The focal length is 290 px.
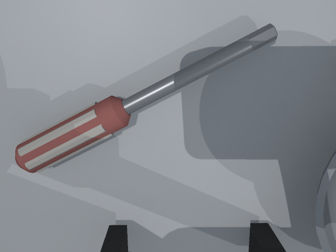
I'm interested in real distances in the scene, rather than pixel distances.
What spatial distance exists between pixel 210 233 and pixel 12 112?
104 millimetres

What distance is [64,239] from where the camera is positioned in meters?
0.138

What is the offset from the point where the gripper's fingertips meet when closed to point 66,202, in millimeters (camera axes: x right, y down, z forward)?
(-56, -16, 2)

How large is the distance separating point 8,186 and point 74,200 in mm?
31

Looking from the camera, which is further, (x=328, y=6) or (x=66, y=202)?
(x=66, y=202)

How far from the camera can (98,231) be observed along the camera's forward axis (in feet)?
0.447

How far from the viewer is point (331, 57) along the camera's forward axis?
11.3cm

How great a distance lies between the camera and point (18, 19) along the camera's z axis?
113mm

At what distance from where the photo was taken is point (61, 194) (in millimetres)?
132

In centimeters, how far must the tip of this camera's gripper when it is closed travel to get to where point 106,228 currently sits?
3.9

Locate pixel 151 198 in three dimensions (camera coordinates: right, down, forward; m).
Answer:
(-0.008, 0.033, 0.131)

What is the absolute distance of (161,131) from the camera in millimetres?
123

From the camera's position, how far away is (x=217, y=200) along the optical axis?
5.12 inches

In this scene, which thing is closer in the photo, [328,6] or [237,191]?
[328,6]

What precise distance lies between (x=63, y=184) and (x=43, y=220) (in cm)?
2.2

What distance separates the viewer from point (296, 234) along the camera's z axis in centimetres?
13.3

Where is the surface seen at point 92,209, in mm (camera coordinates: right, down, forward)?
(-35, 39, 133)

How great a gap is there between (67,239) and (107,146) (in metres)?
0.052

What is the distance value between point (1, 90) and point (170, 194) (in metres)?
0.086

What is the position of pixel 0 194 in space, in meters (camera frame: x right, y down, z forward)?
(-0.078, 0.032, 0.133)

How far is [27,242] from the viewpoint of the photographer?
0.456 feet

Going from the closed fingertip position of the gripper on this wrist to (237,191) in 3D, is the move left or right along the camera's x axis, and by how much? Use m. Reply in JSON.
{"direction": "right", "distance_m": 0.022}

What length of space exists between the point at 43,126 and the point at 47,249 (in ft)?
0.206

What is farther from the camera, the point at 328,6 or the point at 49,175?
the point at 49,175
